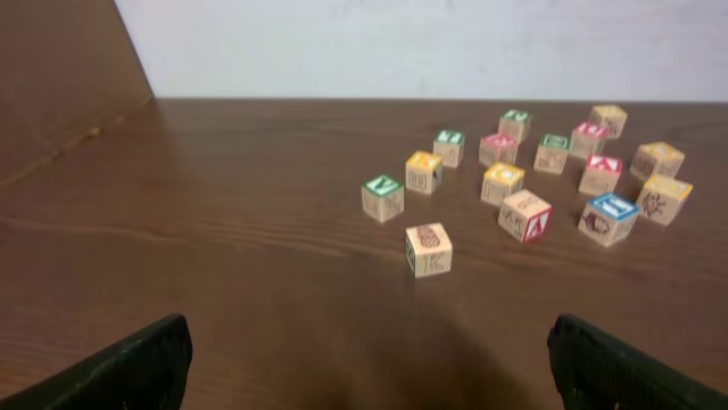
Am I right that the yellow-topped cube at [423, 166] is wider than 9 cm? No
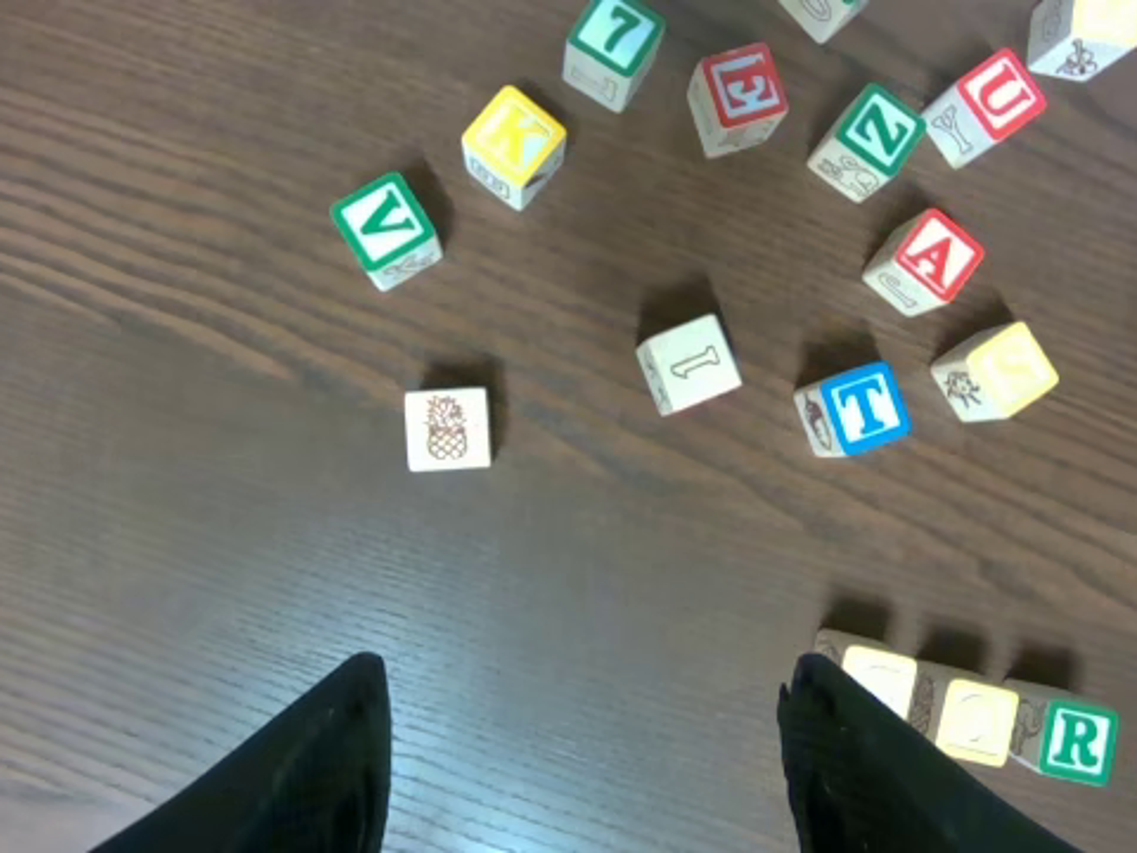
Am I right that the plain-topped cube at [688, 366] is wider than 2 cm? Yes
